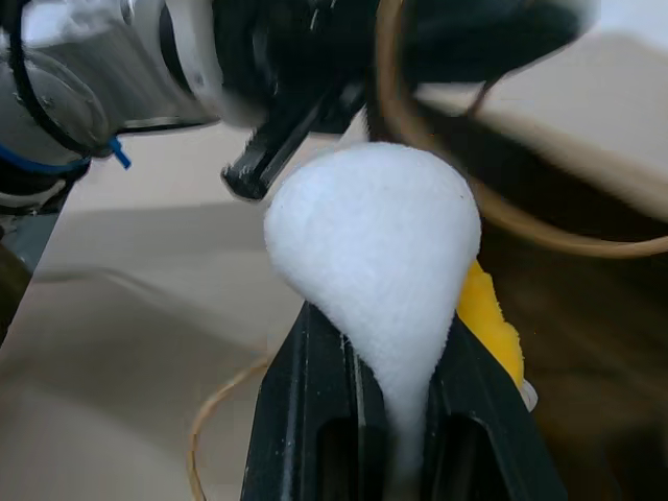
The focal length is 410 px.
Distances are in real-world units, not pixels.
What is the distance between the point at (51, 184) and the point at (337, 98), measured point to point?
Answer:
Approx. 0.187 metres
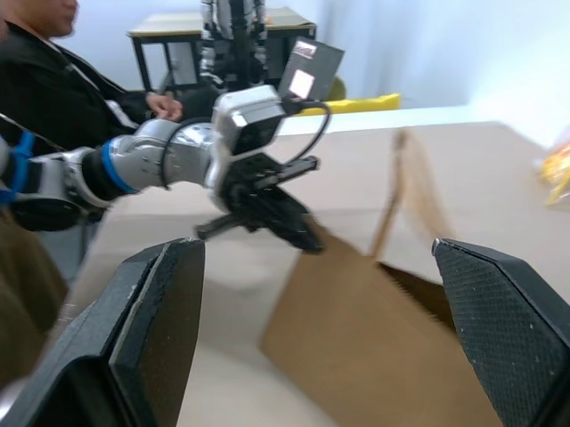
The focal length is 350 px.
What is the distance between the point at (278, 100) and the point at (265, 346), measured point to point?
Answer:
Approx. 0.195 metres
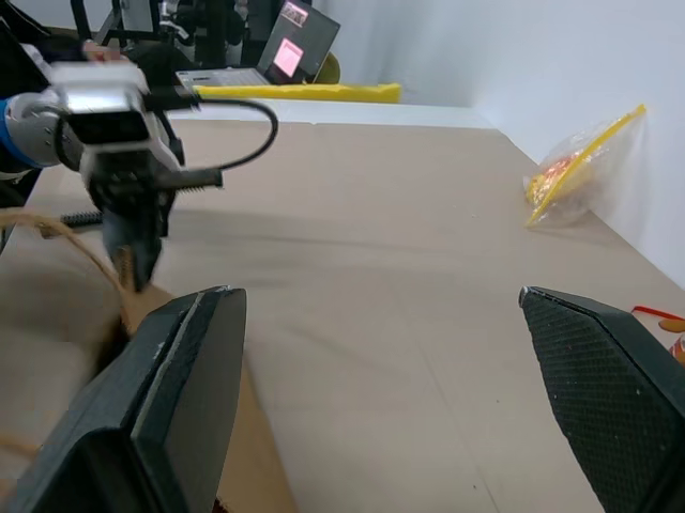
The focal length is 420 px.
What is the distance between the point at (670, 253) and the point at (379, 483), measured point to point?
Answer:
Approx. 0.482 metres
